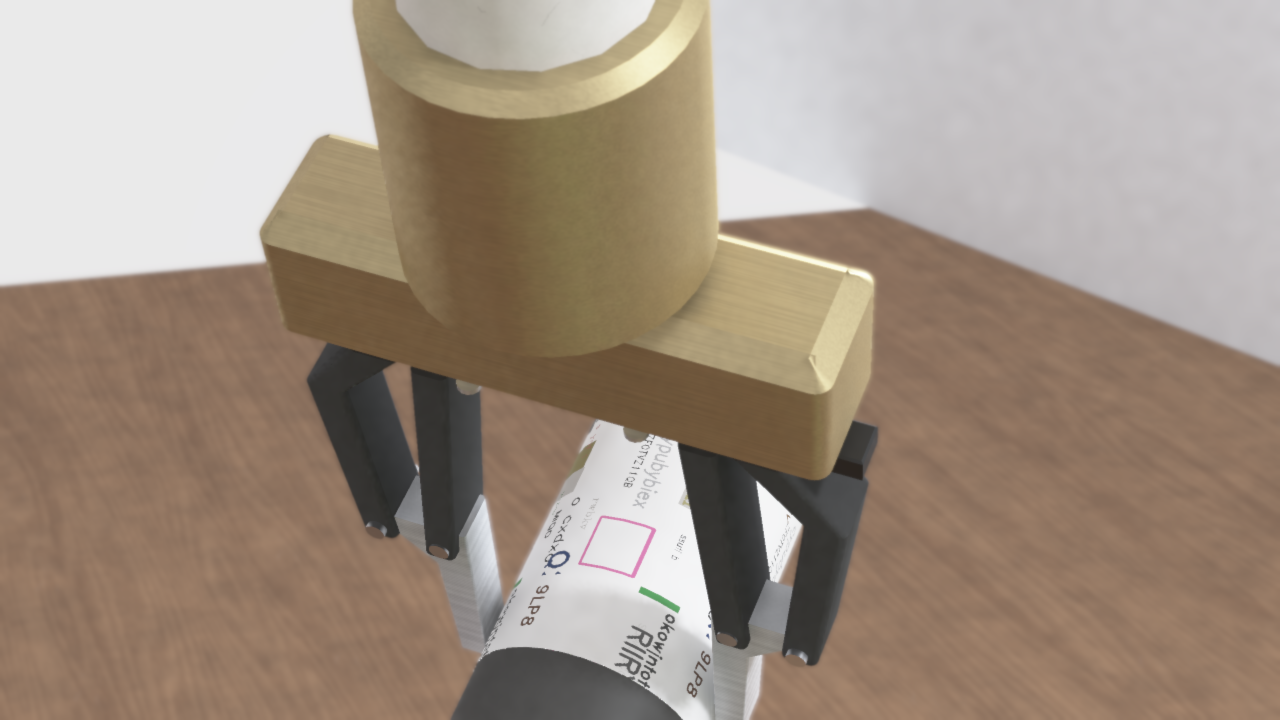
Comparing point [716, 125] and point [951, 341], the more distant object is point [716, 125].
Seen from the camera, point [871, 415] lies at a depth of 3.71 m.
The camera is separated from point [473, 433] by 0.52 m.
